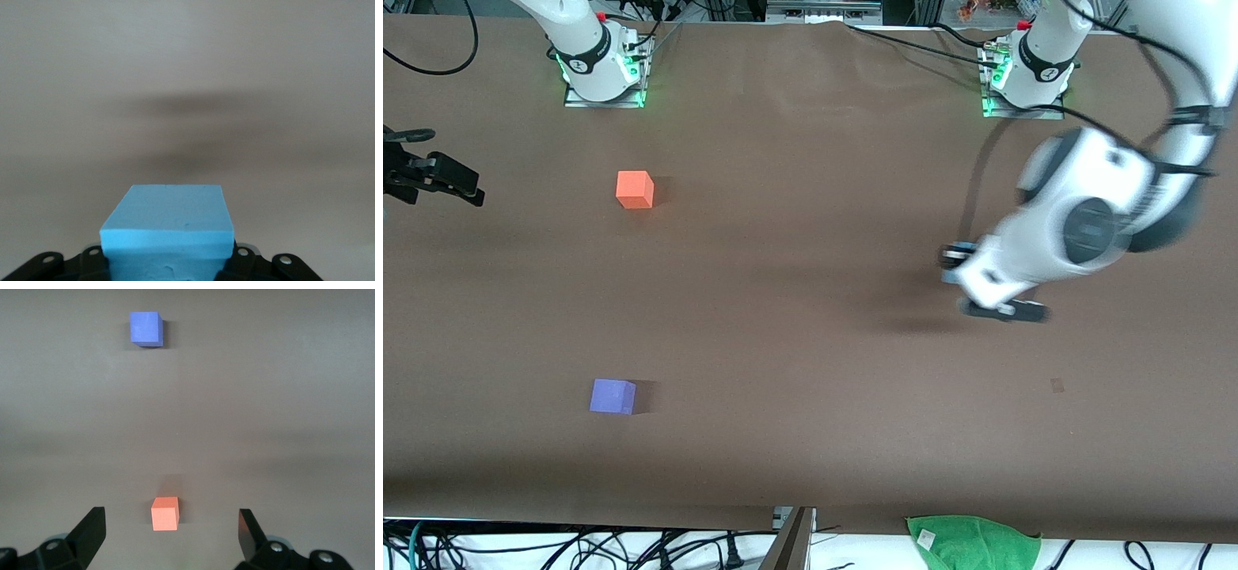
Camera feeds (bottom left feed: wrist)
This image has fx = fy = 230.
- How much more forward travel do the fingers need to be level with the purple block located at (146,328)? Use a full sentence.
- The fingertips would come level with the purple block located at (146,328) after a forward move of 346 mm.
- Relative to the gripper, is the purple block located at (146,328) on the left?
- yes
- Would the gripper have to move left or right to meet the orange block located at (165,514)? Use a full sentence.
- From the hand's current position, the orange block located at (165,514) is to the left.
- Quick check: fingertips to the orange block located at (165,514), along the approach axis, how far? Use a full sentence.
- The approach depth from the fingertips to the orange block located at (165,514) is about 383 mm.
